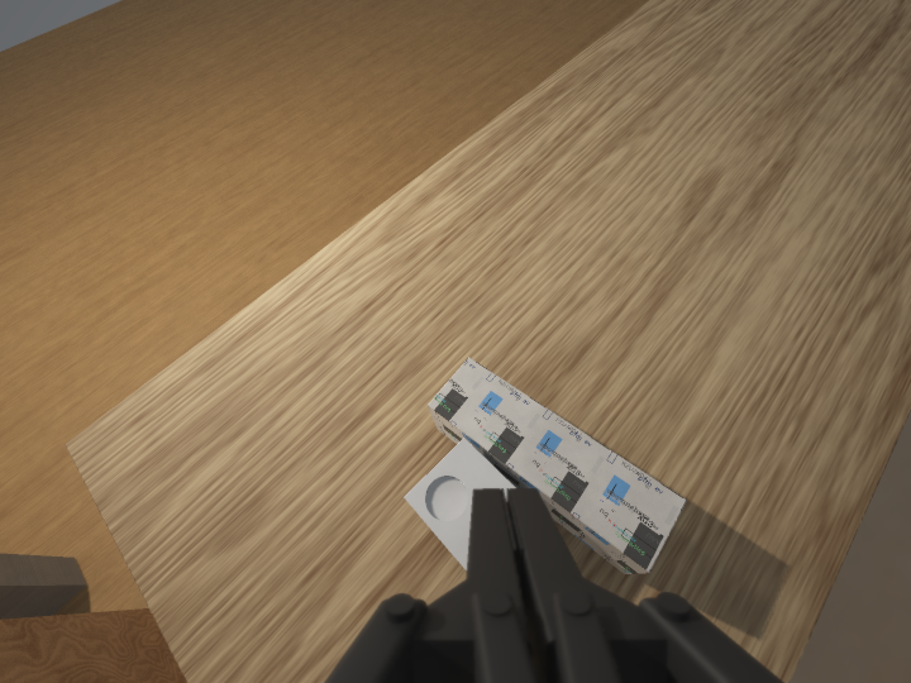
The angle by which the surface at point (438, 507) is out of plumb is 89 degrees.
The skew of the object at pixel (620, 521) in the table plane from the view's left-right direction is 39 degrees.
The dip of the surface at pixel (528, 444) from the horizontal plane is 0 degrees.
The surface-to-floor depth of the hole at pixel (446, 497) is 4 millimetres.
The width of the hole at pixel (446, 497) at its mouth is 34 millimetres.
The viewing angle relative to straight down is 31 degrees.
